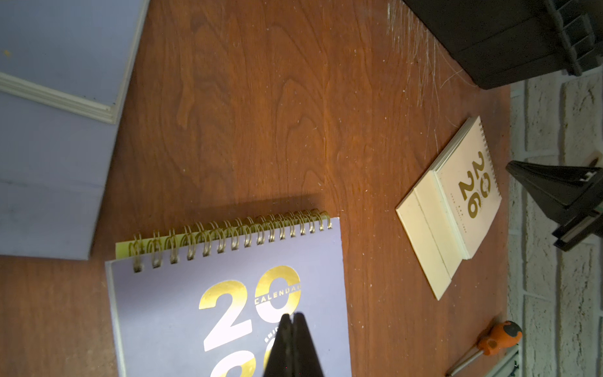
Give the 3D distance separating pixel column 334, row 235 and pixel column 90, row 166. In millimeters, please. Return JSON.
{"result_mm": 165}
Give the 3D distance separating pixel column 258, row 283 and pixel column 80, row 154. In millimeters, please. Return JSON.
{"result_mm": 125}
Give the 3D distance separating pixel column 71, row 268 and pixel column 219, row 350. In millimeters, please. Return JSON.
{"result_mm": 95}
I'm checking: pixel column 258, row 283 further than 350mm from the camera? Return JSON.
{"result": false}
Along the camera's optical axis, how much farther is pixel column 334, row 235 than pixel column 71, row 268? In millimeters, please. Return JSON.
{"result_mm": 59}
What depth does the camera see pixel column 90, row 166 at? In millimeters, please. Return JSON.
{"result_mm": 121}
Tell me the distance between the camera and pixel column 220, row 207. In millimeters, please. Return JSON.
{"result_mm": 158}
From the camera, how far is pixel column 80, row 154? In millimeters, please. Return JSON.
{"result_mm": 119}
